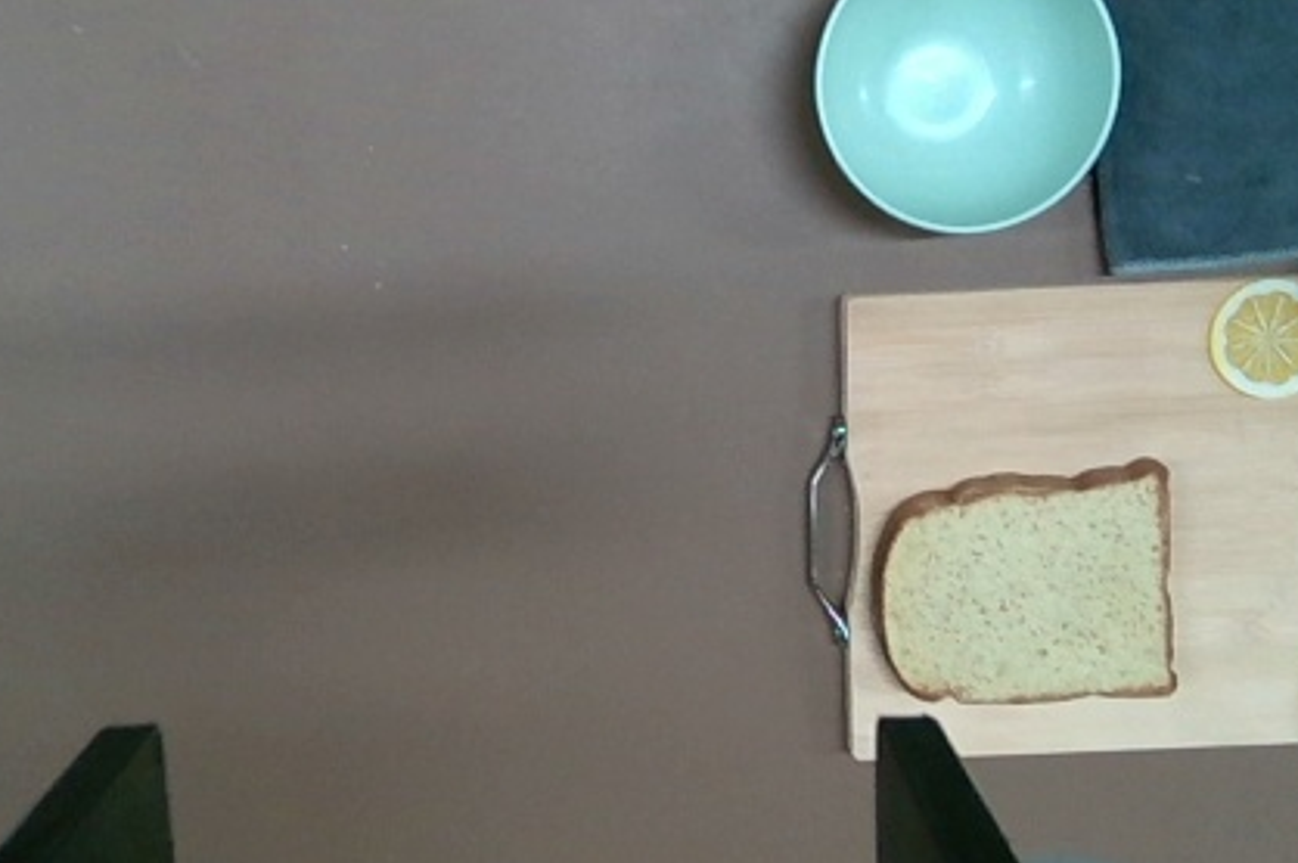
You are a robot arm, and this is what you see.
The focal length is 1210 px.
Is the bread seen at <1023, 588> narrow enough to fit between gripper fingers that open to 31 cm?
yes
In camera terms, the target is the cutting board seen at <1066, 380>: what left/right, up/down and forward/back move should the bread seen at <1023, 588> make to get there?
right by 1.7 cm, up by 10.4 cm, back by 1.1 cm
